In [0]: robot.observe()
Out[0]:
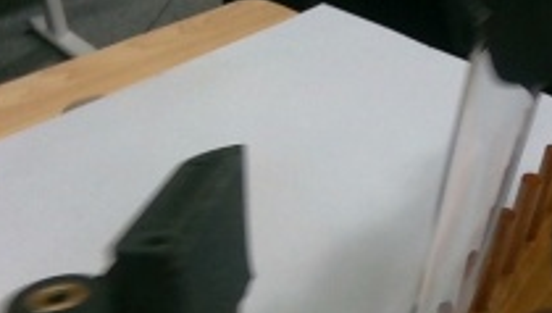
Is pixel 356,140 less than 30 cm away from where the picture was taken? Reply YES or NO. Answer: NO
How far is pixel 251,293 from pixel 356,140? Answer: 14.7 cm
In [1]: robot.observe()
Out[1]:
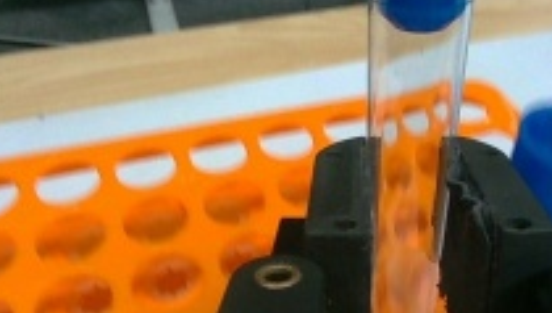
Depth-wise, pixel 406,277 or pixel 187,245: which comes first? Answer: pixel 406,277
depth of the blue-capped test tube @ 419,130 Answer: 7.2 cm
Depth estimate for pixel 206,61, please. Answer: 35.3 cm
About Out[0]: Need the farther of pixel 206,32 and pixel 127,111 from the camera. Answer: pixel 206,32
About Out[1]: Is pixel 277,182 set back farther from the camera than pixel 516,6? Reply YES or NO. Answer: NO
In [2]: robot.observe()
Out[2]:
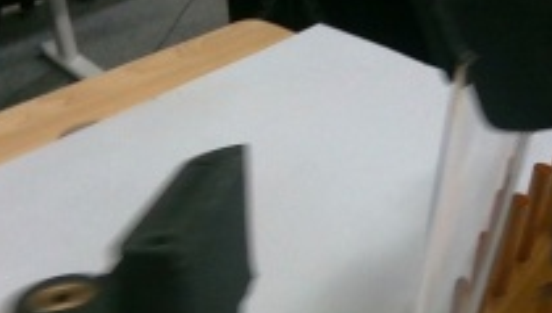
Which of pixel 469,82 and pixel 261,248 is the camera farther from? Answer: pixel 261,248
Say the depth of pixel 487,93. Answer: 7.7 cm
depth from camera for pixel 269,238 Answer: 33.2 cm
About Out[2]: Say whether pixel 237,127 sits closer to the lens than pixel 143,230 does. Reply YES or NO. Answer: NO
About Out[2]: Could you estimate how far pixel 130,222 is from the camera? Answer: 34.6 cm
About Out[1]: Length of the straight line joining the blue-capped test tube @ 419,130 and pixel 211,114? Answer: 21.4 cm
